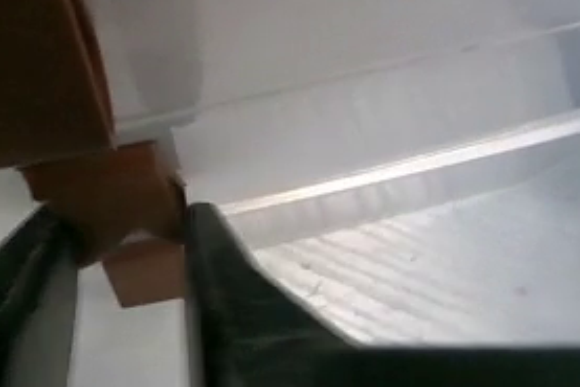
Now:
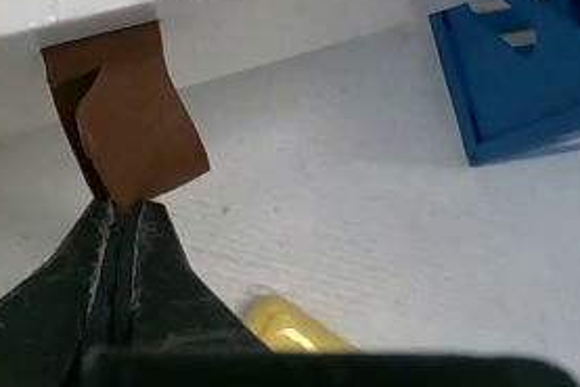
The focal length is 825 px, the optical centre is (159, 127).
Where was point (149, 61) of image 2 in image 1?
moved
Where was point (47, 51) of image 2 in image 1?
moved
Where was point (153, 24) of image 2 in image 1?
moved
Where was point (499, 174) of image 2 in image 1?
out of view
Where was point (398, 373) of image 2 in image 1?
on the gripper
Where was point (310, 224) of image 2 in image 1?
out of view
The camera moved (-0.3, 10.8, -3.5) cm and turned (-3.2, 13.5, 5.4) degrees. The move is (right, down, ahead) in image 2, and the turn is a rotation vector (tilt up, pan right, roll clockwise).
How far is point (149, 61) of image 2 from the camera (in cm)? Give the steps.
In image 1: it moved, so can't triangulate
Depth ≈ 13.4 cm
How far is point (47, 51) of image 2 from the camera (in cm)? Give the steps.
In image 1: it moved, so can't triangulate
Depth ≈ 12.9 cm
